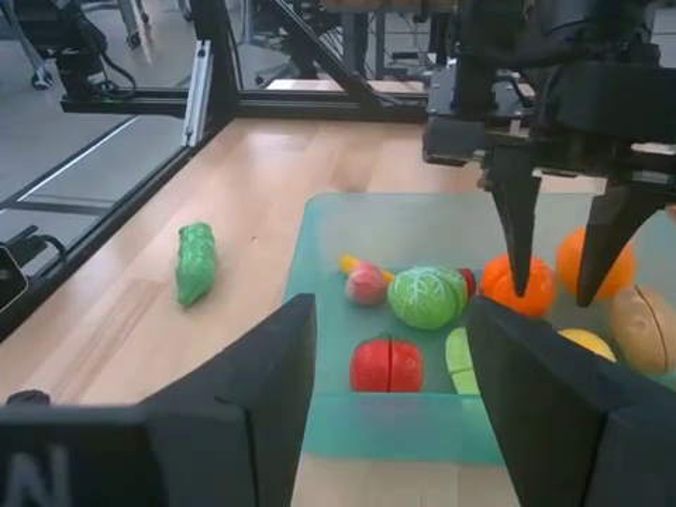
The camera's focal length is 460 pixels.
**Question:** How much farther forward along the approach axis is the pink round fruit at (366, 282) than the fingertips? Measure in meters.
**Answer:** 0.212 meters

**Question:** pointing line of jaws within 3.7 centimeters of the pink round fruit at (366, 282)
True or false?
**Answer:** False

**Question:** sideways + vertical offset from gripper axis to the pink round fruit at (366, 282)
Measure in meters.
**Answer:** Right by 0.003 meters, then down by 0.085 meters

